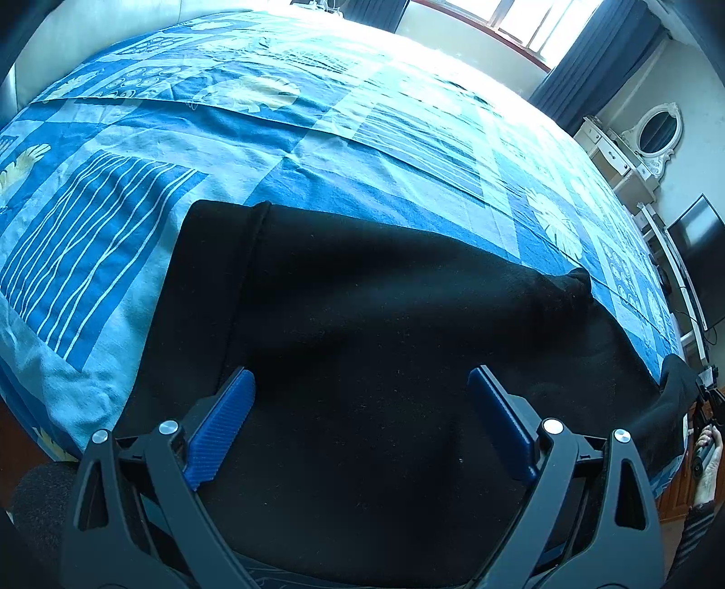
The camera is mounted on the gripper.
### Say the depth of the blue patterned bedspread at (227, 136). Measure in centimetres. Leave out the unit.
19.3

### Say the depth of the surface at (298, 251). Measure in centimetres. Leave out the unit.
12.3

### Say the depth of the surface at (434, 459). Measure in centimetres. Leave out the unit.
10.7

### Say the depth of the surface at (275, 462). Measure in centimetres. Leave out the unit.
9.4

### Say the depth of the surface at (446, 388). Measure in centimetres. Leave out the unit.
12.1

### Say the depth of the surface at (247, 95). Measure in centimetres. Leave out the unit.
23.3

